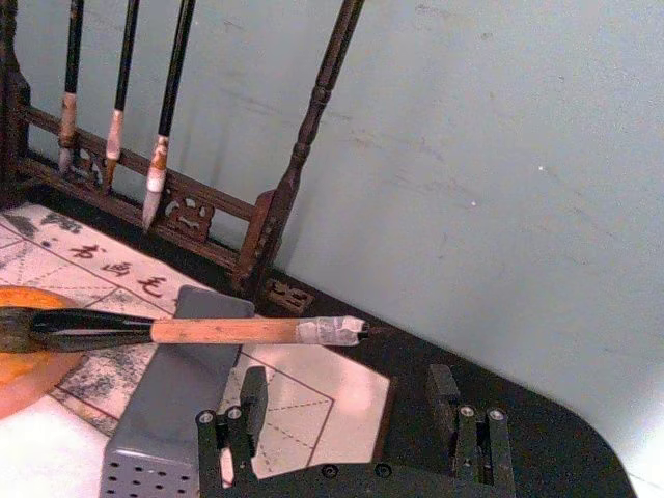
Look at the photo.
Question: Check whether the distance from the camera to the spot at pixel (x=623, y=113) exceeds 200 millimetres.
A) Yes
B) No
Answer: A

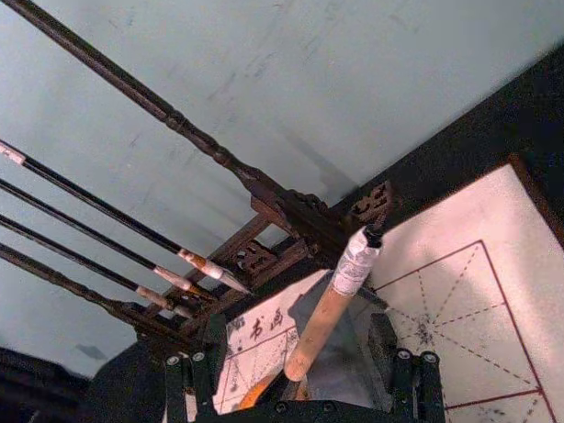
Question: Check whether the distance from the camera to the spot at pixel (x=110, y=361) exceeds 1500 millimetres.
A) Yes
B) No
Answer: B

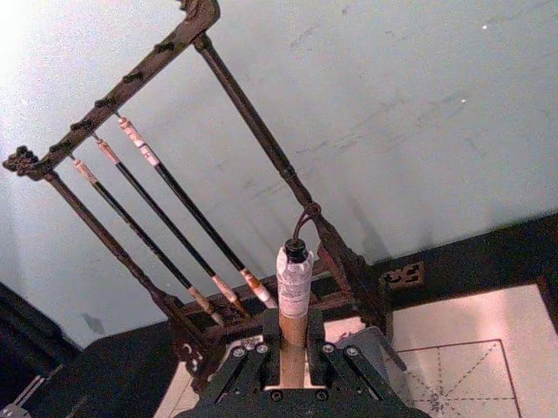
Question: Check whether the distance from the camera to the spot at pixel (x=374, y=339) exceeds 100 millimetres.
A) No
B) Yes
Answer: B

